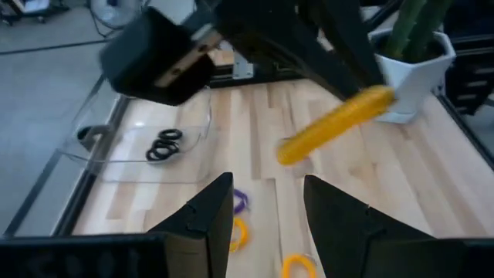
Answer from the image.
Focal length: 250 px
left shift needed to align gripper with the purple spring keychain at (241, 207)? yes
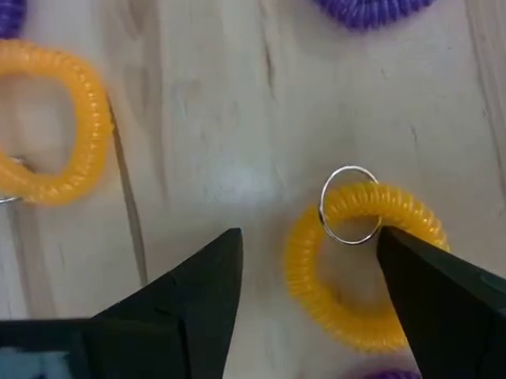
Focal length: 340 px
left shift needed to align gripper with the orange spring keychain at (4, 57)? yes
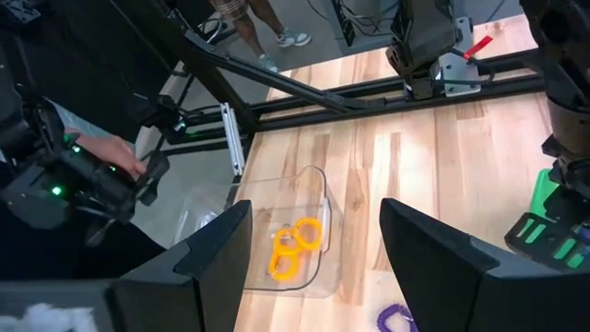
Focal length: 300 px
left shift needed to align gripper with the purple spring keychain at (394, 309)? no
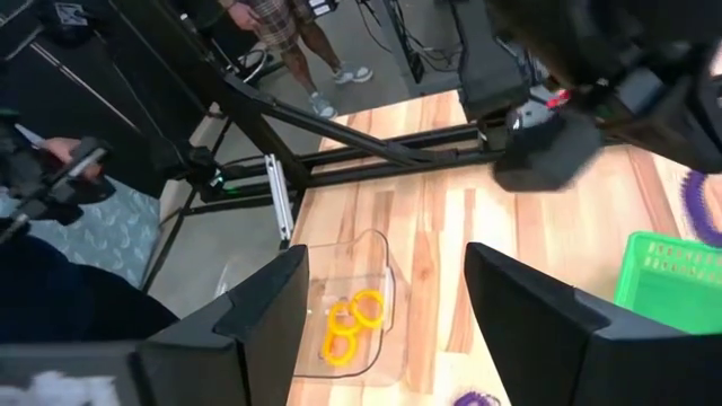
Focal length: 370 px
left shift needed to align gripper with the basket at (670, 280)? no
